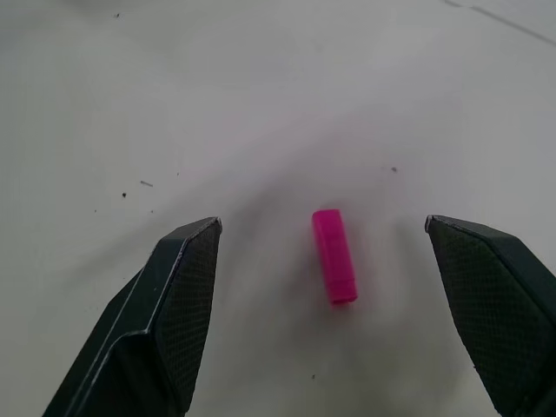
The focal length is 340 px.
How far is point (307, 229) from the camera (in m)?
0.129
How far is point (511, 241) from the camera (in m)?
0.072
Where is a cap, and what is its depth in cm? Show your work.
Position in the image: (334, 256)
Edge pixels: (324, 209), (345, 304)
Span in pixels = √((345 − 324)² + (304 − 209)²) = 97 px
Physical span ≈ 3.4 cm
Depth = focal length × physical span / span in pixels = 340 × 3.4 / 97 = 11.9 cm
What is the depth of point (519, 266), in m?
0.066
